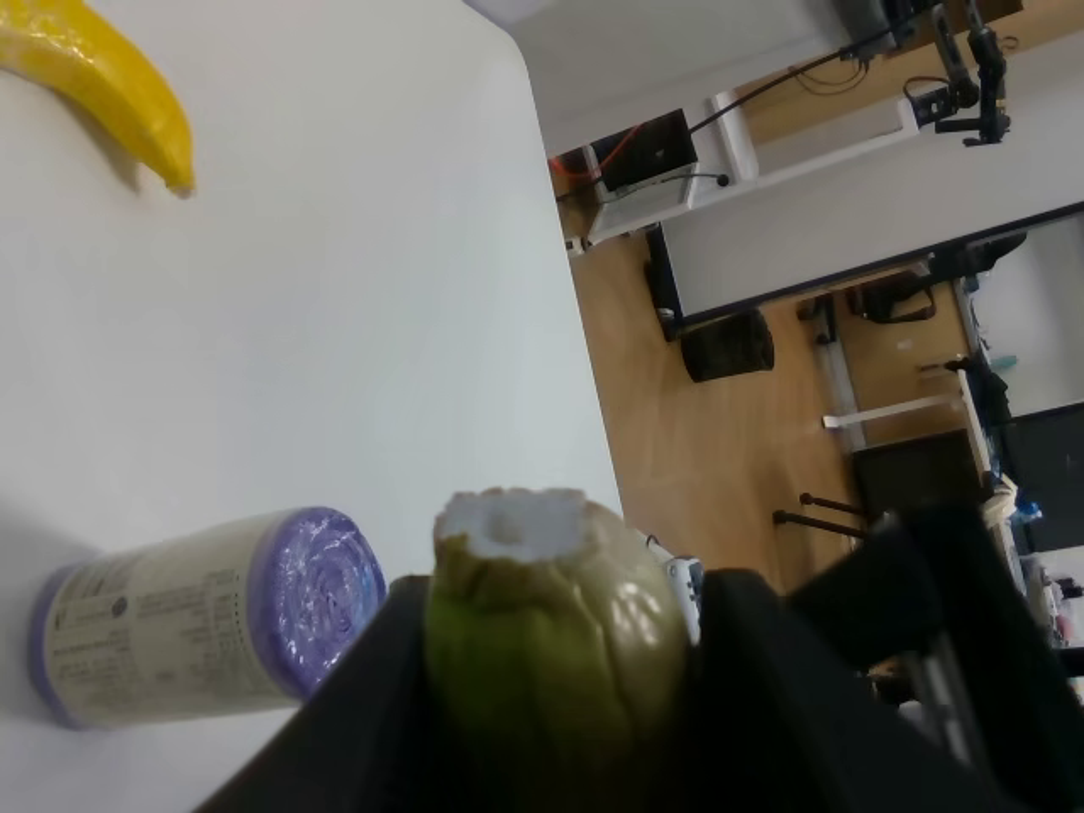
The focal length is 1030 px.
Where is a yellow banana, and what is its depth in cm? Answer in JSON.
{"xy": [102, 77], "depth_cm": 44.1}
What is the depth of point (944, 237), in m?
4.037
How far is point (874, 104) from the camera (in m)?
3.788
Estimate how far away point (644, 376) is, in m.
3.962
